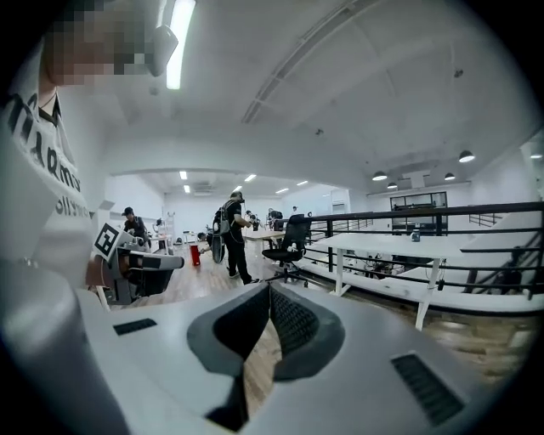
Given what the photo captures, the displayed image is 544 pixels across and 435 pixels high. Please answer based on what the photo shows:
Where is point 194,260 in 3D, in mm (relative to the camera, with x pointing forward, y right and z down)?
(2955, -1996, 1078)

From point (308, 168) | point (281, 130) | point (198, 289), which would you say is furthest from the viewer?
point (308, 168)

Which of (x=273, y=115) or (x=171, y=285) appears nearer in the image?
(x=171, y=285)

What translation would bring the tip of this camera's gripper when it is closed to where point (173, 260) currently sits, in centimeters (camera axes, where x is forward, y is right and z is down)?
(10.2, -18.3, 2.8)

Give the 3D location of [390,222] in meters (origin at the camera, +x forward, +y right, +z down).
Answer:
(5.995, 7.092, 0.191)

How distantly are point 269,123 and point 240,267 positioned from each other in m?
3.405

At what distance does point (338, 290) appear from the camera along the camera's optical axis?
1.302m

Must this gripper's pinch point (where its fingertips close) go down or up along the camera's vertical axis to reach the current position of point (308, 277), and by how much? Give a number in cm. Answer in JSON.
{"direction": "down", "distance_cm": 94.5}

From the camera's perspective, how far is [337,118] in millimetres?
2564

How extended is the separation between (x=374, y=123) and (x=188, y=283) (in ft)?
18.747

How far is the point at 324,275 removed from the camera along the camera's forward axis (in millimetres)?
1874

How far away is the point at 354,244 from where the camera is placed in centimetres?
101.8

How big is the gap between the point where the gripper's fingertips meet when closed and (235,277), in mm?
2510

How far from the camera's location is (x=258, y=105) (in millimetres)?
2156

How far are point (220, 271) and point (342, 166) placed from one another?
5.410 m

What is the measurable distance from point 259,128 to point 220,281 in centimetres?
353.7

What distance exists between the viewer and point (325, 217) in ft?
6.349

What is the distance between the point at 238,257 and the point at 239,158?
2.077 metres

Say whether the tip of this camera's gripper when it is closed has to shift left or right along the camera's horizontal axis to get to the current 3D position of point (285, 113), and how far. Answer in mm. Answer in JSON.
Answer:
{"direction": "right", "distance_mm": 338}

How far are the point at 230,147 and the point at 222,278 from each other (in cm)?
273.2

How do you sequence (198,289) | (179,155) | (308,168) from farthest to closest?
(308,168) > (179,155) > (198,289)

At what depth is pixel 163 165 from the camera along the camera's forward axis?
1.904m

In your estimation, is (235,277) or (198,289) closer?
(198,289)

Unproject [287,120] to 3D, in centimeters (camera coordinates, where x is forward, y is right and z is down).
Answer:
(275.7, 41.8, -249.8)

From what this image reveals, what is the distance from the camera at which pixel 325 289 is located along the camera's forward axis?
1605mm

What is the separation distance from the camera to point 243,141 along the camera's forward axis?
266.5 cm

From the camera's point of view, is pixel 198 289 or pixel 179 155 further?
pixel 179 155
